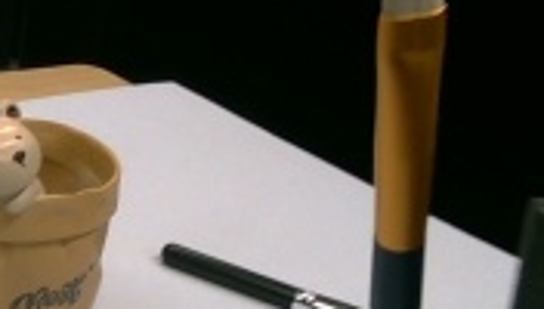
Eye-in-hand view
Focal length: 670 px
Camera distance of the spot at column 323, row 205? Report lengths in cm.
Maybe 49.1 cm.
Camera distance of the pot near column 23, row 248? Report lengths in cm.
Maybe 23.0 cm.
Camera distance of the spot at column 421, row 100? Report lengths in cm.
Maybe 9.3 cm.
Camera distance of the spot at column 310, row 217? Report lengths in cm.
Maybe 46.6 cm.
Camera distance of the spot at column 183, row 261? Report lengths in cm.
Maybe 35.1 cm.
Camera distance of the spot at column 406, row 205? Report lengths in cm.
Maybe 9.9 cm.
